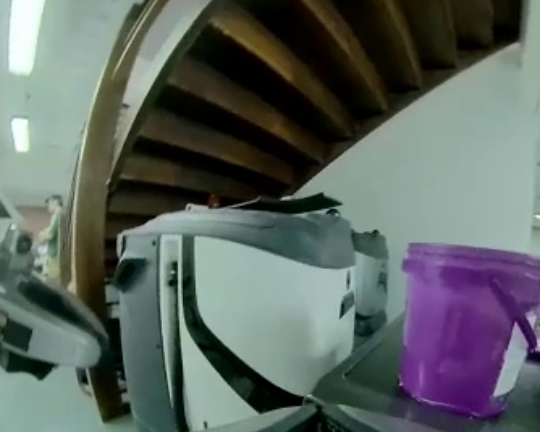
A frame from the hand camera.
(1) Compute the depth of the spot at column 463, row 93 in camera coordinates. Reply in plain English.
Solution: About 1.29m from the camera.
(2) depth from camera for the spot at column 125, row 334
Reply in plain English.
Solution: Roughly 0.64m.
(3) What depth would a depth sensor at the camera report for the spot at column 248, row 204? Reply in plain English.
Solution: Close to 0.65m.
